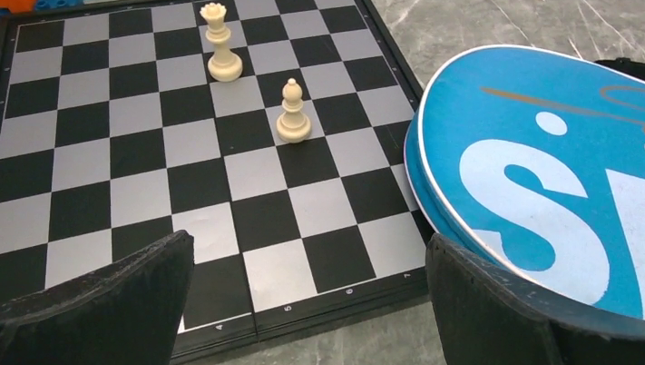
Could you check if the spot at (461, 287) is closer to the camera than 51 mm? True or false?
false
Say which is nearer to the lens: the spot at (255, 99) or the spot at (259, 341). Use a full sentence.
The spot at (255, 99) and the spot at (259, 341) differ in depth, and the closer of them is the spot at (259, 341).
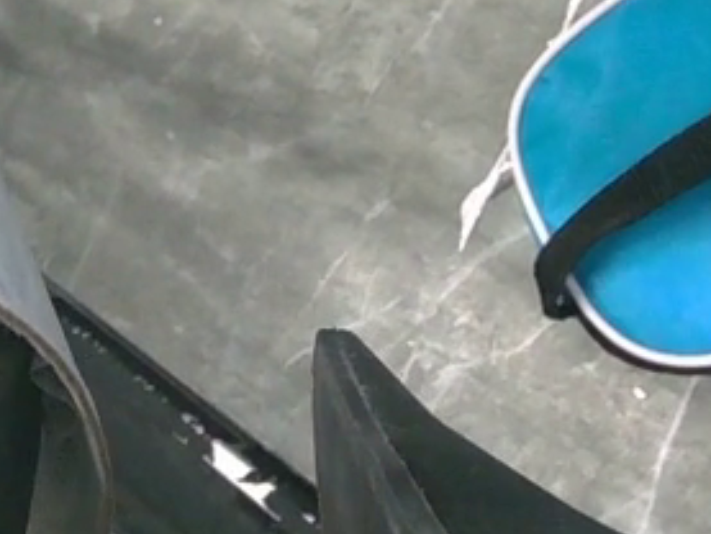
Could you check if the spot at (155, 188) is closer to the camera than 200 mm? True or false?
false
Say which is nearer to the lens: the spot at (488, 155) or the spot at (78, 132). Use a full sentence.
The spot at (488, 155) and the spot at (78, 132) differ in depth, and the closer of them is the spot at (488, 155).
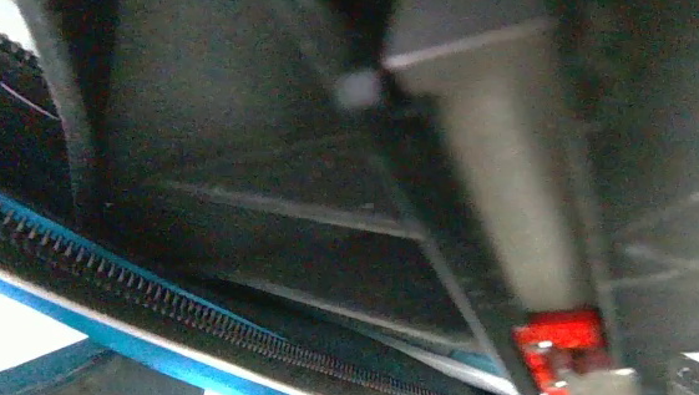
Could you check if the spot at (278, 158) is closer to the camera than 200 mm? True or false?
true
Say which is nearer to the lens: the spot at (155, 4) or the spot at (325, 271). Use a full sentence.
The spot at (155, 4) and the spot at (325, 271) differ in depth, and the closer of them is the spot at (155, 4).
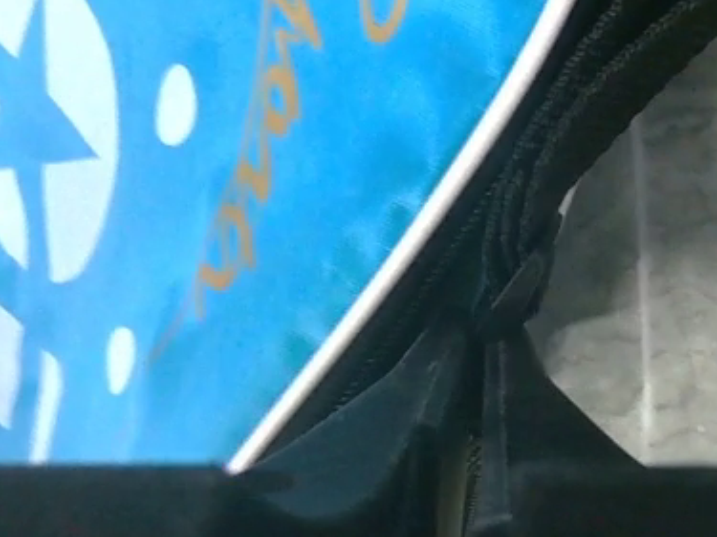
Could you check if the spot at (360, 180) is closer to the camera than 200 mm? True or false?
true
Say which is nearer to the lens: the spot at (584, 402) or the spot at (662, 260). Use a full sentence.
The spot at (584, 402) and the spot at (662, 260) differ in depth, and the closer of them is the spot at (662, 260).
